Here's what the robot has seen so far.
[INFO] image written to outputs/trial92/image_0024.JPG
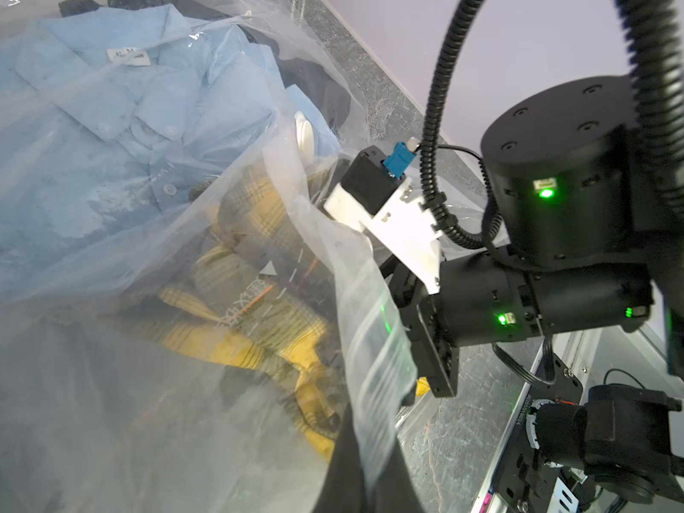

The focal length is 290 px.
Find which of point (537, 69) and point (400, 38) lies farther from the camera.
point (400, 38)

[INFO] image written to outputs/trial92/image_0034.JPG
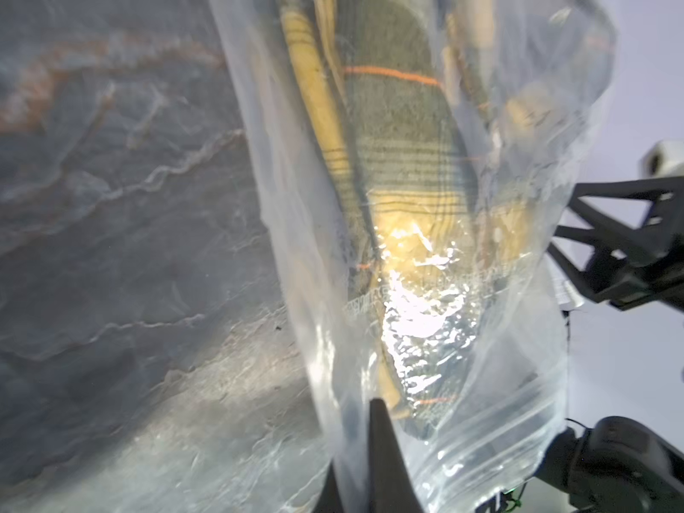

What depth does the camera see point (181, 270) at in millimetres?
117

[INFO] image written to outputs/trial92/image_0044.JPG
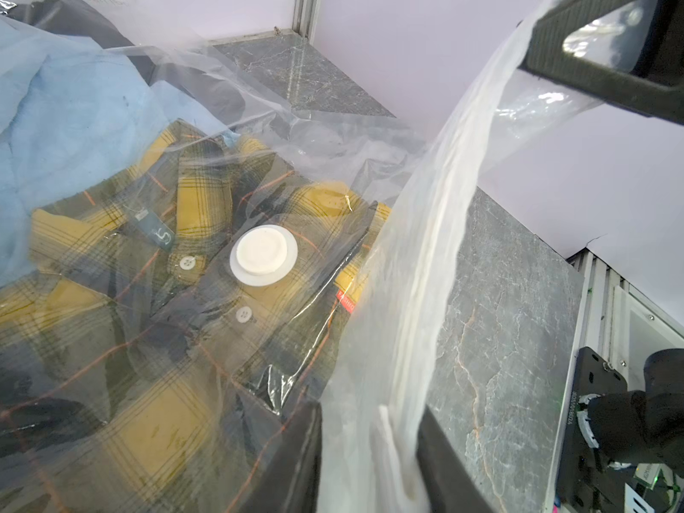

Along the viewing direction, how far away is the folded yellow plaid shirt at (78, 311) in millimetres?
213

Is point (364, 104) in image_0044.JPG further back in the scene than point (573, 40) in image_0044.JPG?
yes

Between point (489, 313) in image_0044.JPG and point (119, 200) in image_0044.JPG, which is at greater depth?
point (489, 313) in image_0044.JPG

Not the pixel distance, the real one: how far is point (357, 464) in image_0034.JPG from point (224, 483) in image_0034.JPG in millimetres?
96

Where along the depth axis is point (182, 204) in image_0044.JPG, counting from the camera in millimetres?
255

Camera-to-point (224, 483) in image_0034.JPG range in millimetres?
131

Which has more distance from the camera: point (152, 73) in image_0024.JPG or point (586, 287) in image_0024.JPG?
point (152, 73) in image_0024.JPG

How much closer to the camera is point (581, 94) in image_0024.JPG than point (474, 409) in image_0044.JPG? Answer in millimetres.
195

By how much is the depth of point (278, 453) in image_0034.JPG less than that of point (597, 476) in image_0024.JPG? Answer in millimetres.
108

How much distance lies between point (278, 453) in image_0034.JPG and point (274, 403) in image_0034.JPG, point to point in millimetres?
24

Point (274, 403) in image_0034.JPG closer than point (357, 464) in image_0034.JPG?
no

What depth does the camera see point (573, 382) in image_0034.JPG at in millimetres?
560

